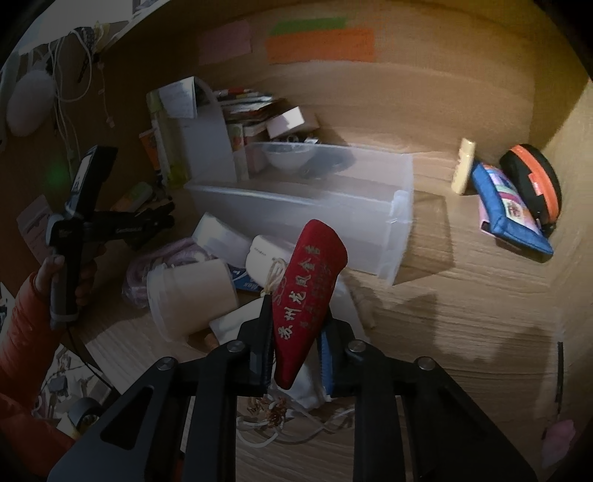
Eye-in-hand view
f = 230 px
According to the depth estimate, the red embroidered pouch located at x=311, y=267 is 99mm from the camera.
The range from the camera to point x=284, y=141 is 374mm.
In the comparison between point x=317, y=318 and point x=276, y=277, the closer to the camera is point x=317, y=318.
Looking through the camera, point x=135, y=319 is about 199mm away.
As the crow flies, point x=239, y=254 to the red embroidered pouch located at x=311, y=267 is 132mm.
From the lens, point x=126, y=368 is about 154mm away.
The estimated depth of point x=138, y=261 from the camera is 229mm.
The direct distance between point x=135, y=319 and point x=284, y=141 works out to 354mm.
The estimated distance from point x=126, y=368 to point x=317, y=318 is 203mm.
